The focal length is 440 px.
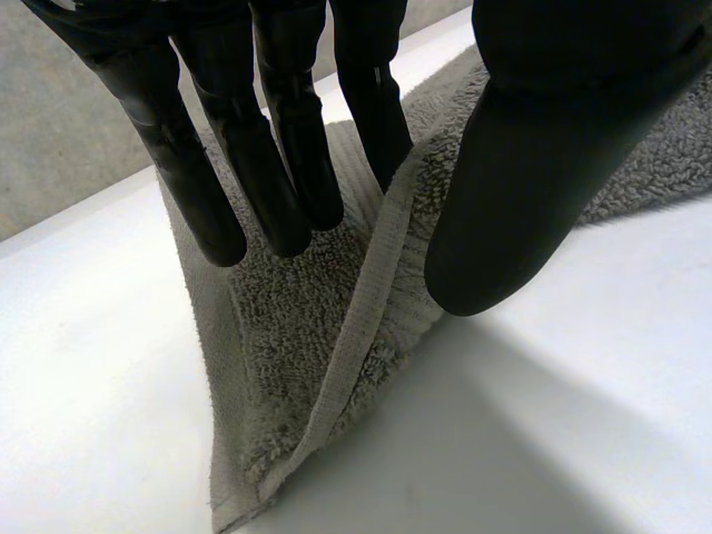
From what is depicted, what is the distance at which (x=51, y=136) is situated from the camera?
23.38 inches

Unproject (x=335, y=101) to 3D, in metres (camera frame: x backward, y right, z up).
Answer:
(-0.557, -0.028, 0.216)

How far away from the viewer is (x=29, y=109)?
573 millimetres

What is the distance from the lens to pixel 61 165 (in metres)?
0.611

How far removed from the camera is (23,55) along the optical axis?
0.551m

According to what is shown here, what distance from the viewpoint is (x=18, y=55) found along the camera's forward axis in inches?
21.61

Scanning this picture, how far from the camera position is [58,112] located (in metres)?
0.587

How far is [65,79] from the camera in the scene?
1.892 feet

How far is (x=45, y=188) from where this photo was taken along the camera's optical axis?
2.010ft

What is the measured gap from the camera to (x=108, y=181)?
641 millimetres

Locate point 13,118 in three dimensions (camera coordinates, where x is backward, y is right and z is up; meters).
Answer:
(-0.570, -0.452, 0.201)
